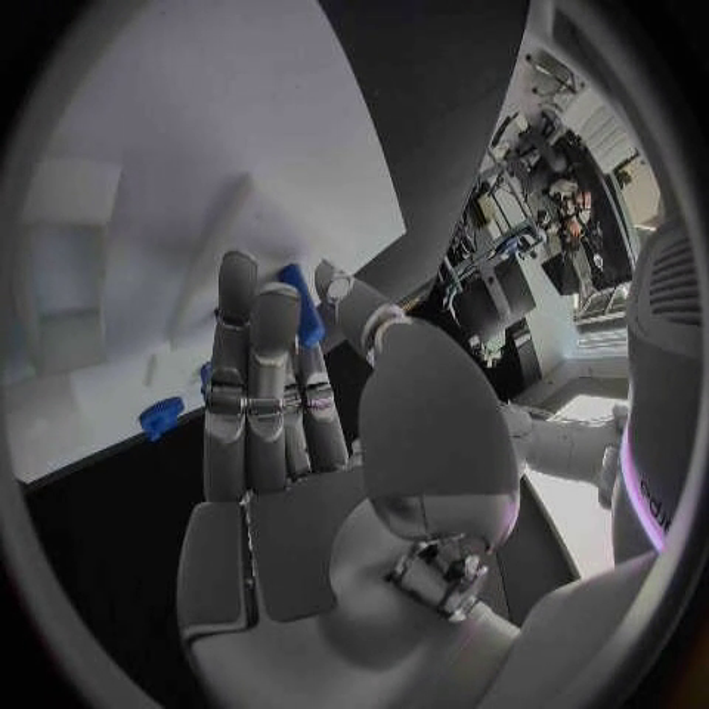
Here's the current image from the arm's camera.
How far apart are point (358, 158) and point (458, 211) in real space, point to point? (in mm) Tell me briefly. roughly 203mm
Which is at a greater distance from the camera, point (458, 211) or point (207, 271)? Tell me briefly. Probably point (458, 211).
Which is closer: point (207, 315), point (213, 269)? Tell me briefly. Point (213, 269) is in front.
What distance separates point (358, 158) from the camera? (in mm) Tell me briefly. Point (358, 158) sits about 81mm away.
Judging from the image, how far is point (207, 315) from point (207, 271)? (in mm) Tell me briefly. It's about 36mm.
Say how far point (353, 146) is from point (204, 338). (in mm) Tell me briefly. It's about 142mm.
